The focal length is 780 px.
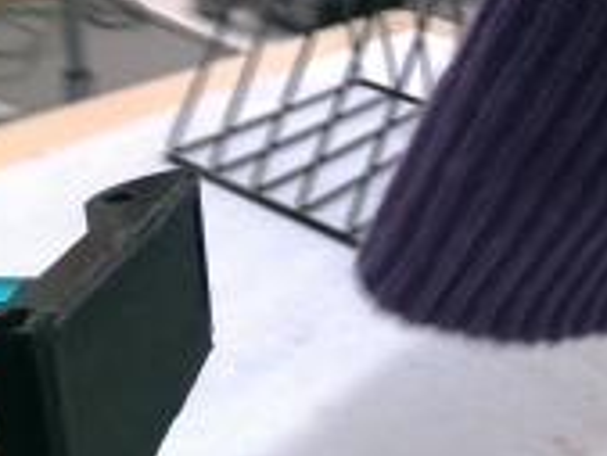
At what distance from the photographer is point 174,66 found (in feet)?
7.71

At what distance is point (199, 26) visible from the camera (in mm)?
2598

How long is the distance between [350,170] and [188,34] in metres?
2.21

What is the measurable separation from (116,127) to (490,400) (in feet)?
0.97

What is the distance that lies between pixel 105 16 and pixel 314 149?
2.38m

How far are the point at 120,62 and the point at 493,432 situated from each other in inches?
86.97

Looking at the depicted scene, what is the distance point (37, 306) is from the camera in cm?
7.2

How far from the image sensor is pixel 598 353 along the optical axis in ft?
1.10

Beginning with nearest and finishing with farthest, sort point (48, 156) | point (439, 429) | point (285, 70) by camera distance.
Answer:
point (439, 429) → point (48, 156) → point (285, 70)

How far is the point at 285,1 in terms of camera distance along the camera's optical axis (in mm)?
2517

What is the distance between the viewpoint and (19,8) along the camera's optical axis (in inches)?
105.34

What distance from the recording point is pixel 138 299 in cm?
8.4

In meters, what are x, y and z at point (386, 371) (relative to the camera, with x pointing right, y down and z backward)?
(0.035, 0.058, -0.322)

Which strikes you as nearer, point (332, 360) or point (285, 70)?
point (332, 360)

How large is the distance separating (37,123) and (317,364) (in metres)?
0.30

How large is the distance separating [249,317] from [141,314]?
0.26 meters

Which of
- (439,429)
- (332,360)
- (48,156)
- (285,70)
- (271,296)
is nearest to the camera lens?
(439,429)

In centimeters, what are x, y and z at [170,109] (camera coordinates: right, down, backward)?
(-8.5, -7.9, -53.0)

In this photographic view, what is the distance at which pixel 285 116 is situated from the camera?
52.9 cm

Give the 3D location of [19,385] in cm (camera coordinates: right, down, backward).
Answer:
(-2.3, 1.3, -7.0)

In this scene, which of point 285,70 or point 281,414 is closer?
point 281,414

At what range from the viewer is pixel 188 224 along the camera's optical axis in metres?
0.10
